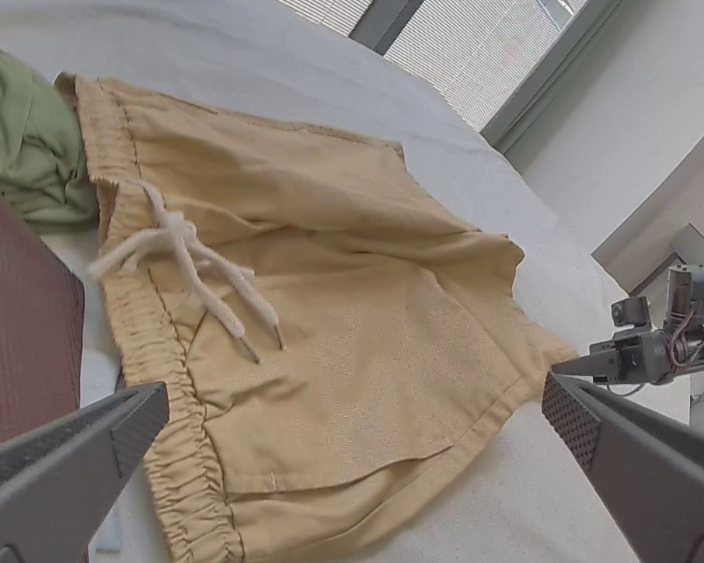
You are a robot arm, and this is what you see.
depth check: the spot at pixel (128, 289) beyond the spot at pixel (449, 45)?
No.
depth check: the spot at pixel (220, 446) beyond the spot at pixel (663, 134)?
No.
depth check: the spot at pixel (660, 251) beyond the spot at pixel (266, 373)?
Yes.
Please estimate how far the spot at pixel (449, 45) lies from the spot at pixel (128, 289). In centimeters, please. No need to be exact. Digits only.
174
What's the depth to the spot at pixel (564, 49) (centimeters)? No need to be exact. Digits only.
165
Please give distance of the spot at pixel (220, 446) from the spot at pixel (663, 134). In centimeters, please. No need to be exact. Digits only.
224
